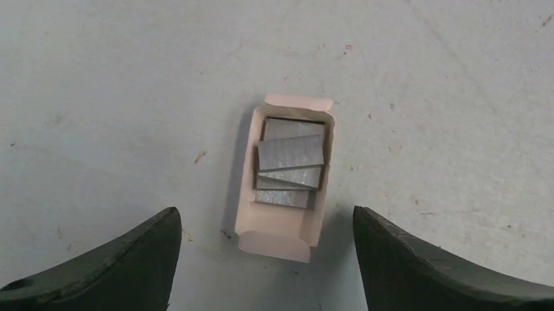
The small box at <277, 229> lies roughly 1.1cm from the fingertips.
